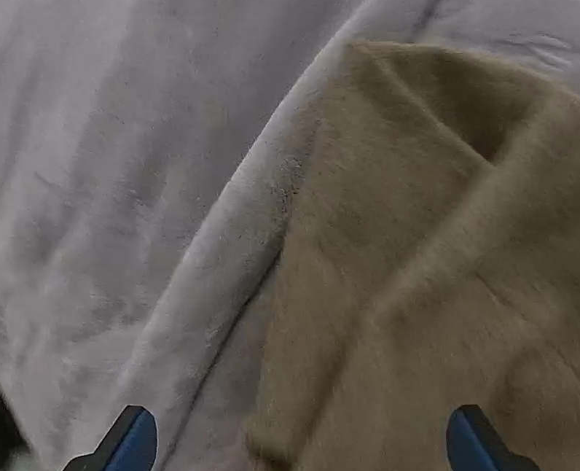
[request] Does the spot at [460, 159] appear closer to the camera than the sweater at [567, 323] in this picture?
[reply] No.
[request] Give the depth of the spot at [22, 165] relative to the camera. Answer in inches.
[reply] 12.1 in.
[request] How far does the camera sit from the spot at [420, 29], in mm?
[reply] 170 mm.
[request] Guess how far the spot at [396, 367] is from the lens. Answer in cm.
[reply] 14.1 cm.
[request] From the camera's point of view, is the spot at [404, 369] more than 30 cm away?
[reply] No.
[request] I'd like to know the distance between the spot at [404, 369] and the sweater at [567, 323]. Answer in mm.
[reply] 58 mm.
